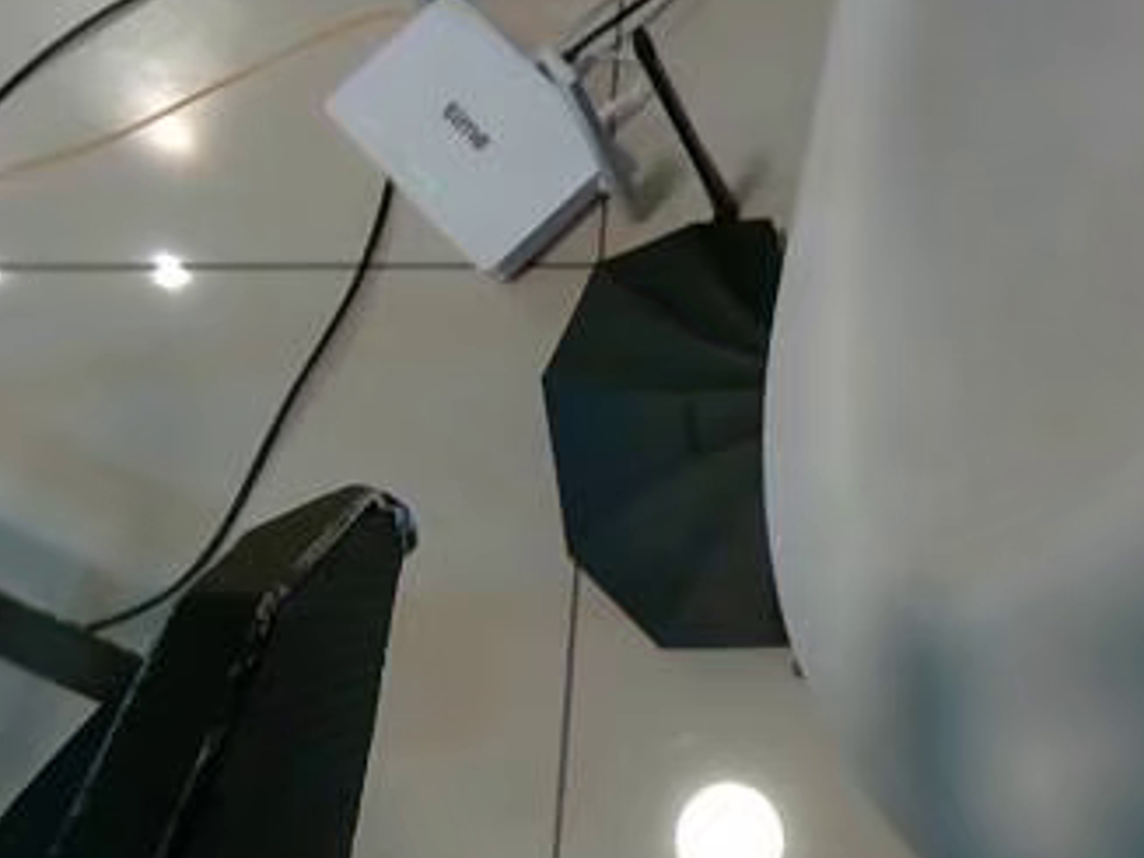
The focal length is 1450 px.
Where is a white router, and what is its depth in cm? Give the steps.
Pixel: (491, 141)
Endpoints: (340, 125), (471, 8)
Apparent size = √((471 - 340)² + (125 - 8)²) = 176 px
Actual size ≈ 10.3 cm
Depth = focal length × actual size / apparent size = 1450 × 10.3 / 176 = 84.9 cm
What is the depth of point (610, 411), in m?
0.787
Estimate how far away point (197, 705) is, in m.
0.077
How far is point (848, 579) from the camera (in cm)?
33.7
